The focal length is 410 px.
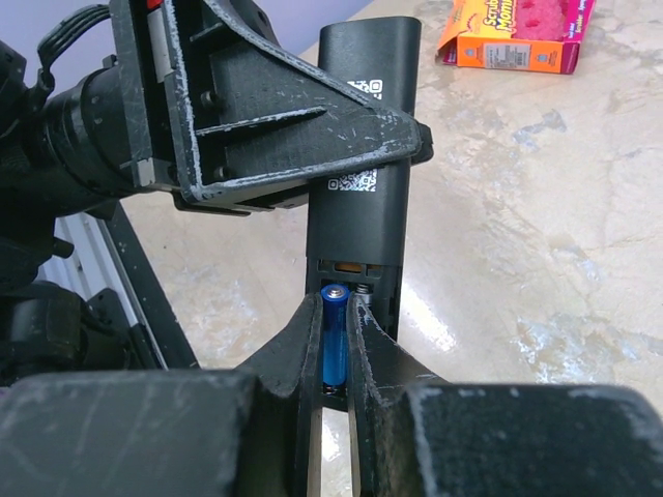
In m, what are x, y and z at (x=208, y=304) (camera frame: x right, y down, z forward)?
(-0.145, 0.055, 0.450)

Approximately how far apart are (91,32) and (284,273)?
0.362 meters

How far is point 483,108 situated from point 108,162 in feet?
1.353

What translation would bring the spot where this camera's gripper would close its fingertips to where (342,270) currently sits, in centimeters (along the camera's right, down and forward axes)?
(0.2, -1.2, 0.5)

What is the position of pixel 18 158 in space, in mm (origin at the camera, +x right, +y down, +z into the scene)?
(-150, -45, 188)

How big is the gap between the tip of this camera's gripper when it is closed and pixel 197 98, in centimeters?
9.1

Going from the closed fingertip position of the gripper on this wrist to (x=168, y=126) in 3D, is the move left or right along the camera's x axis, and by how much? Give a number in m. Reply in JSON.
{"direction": "left", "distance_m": 0.065}

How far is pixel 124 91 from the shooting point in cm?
15.1

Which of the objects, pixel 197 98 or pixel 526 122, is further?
pixel 526 122

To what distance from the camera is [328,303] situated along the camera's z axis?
0.448 feet

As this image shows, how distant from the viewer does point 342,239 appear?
0.150 m

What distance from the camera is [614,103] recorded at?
1.384 feet

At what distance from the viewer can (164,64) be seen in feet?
0.505

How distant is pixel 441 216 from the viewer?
418 mm

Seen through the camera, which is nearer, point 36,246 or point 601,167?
point 36,246

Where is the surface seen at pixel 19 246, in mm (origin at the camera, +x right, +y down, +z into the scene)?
(-162, -4, 204)

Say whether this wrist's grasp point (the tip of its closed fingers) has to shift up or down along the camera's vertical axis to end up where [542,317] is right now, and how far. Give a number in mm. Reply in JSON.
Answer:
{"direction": "down", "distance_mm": 36}

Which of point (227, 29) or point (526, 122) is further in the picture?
point (526, 122)

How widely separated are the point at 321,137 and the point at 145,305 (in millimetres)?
415

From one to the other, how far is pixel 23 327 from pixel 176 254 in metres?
0.193

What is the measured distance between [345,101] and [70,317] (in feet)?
1.117

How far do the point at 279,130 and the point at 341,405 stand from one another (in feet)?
0.338

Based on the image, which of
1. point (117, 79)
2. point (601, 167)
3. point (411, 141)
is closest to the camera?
point (411, 141)

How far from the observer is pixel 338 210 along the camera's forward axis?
0.494 feet

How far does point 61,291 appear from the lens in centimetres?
35.9

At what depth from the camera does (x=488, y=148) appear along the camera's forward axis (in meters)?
0.439

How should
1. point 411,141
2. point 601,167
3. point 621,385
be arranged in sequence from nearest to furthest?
point 411,141 < point 621,385 < point 601,167
